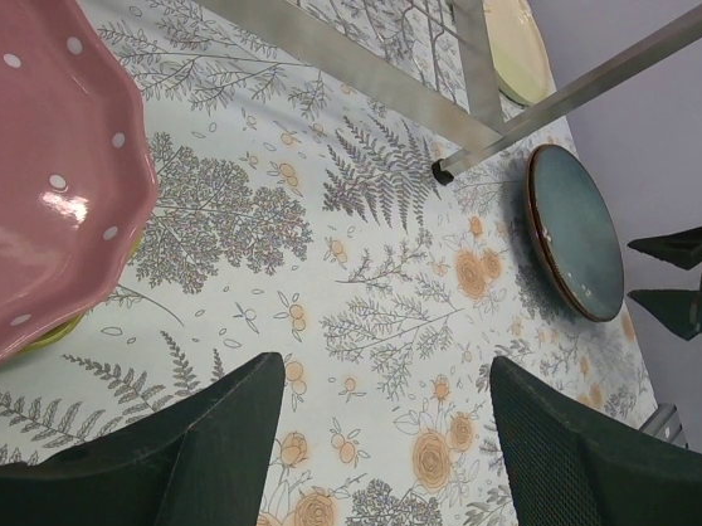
> Is the pixel column number of the dish rack at pixel column 471, row 122 lower than that of the image's centre column?
[1] no
[2] yes
1
> To put the pink dotted plate at pixel column 74, row 169 dead centre, is aiming the camera a bit more to the right the correct fix?
[1] yes
[2] no
2
> If this image were projected onto a see-through screen, is the pink dotted plate at pixel column 74, row 169 on the right or left for viewers behind the screen?
[1] right
[2] left
1
